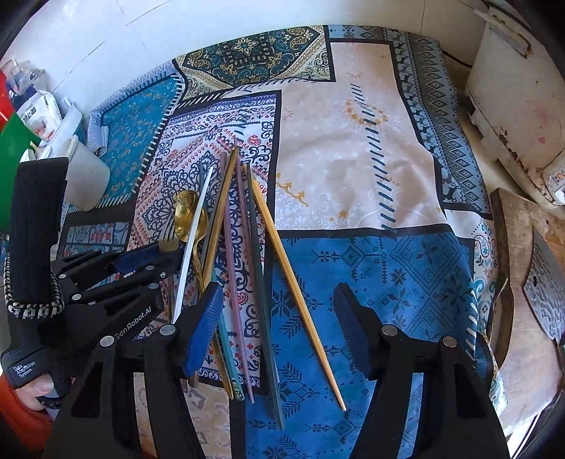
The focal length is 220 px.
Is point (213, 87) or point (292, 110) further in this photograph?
point (213, 87)

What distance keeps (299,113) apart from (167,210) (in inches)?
7.19

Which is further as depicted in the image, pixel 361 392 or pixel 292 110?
pixel 292 110

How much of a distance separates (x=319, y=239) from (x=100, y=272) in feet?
0.611

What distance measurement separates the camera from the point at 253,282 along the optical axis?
0.168 metres

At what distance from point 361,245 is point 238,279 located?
0.341 feet

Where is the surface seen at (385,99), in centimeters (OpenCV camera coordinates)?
(14.0, -17.2, 21.4)

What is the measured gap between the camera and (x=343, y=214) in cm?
17.7

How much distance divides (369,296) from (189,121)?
0.297m

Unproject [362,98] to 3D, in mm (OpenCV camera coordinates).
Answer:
(107, -169, 219)

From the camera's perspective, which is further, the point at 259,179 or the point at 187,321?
the point at 259,179

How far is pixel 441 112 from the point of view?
19.5 centimetres

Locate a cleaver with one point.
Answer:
[544,282]

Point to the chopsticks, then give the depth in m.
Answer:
[256, 259], 0.172 m

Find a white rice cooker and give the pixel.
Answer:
(519, 106)

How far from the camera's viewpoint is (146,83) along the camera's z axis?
10.63 inches

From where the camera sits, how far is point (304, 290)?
16.4 centimetres

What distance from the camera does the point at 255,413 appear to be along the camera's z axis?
0.445 ft

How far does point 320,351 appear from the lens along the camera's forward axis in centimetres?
14.2

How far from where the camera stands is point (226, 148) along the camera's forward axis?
0.737ft

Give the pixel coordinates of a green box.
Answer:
(11, 159)
